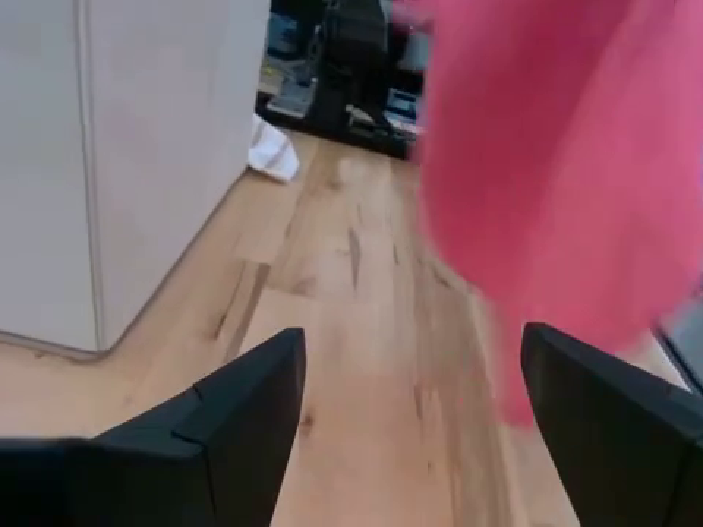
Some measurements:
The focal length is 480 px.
For a straight-on approach to the pink towel at (571, 81), shift the end effector 6 cm to the right and 6 cm up.
